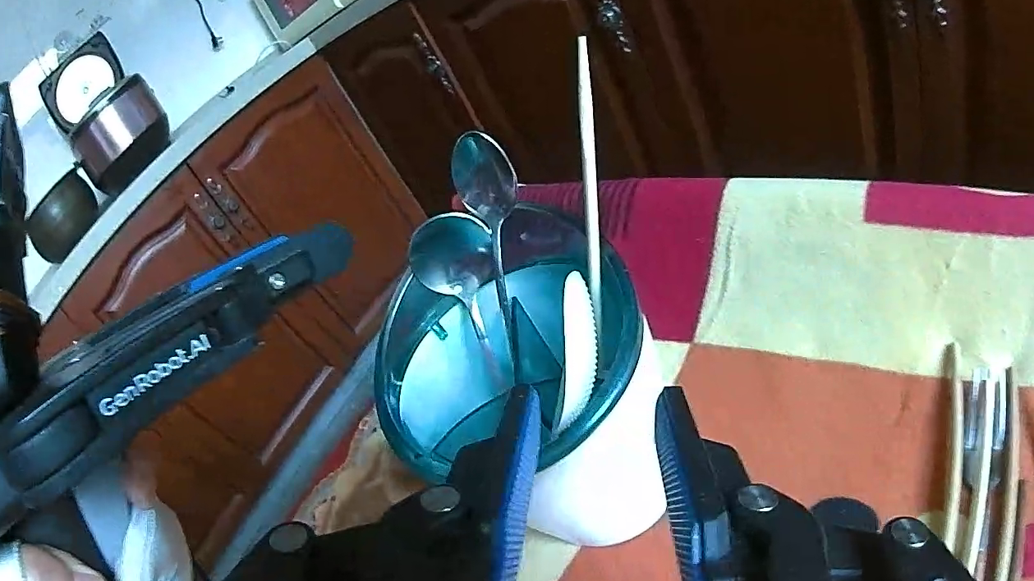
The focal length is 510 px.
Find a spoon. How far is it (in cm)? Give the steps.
Position in the image: (452, 245)
Opposite edges: (414, 275), (487, 279)
Size in the image = √((487 - 414)² + (279 - 275)²) = 73 px
True size ≈ 3.4 cm
Depth = focal length · true size / size in the image = 510 · 3.4 / 73 = 23.8 cm
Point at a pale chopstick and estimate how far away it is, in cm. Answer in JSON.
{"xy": [954, 360], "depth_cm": 21.8}
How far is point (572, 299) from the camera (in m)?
0.15
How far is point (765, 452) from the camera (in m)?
0.24
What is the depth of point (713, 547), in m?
0.07
